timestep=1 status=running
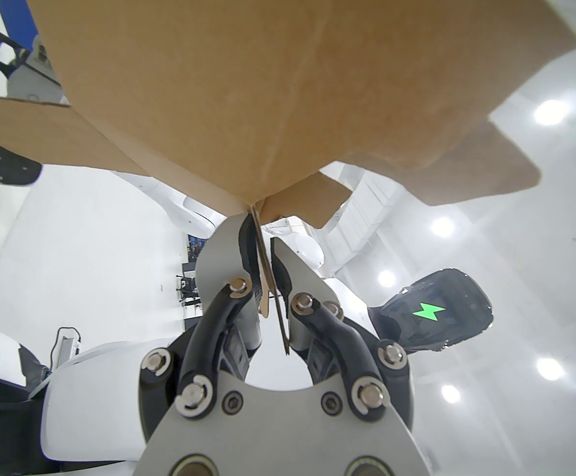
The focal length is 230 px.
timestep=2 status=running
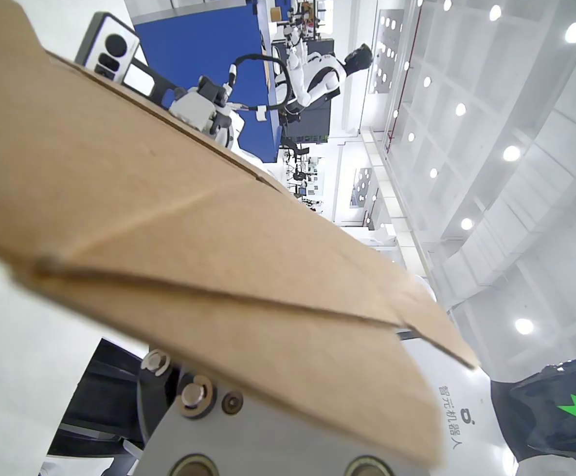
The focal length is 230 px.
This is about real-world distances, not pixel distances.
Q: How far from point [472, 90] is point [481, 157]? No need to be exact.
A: 1.5 m
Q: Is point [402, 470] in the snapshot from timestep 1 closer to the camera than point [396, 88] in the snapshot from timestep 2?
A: yep
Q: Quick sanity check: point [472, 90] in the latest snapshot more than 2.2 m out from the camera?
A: yep
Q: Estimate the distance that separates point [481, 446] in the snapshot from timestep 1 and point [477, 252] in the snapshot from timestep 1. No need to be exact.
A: 3.0 m
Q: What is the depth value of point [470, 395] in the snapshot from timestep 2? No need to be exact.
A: 0.3 m
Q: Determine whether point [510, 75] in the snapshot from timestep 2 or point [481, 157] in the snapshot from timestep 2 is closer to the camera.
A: point [510, 75] in the snapshot from timestep 2
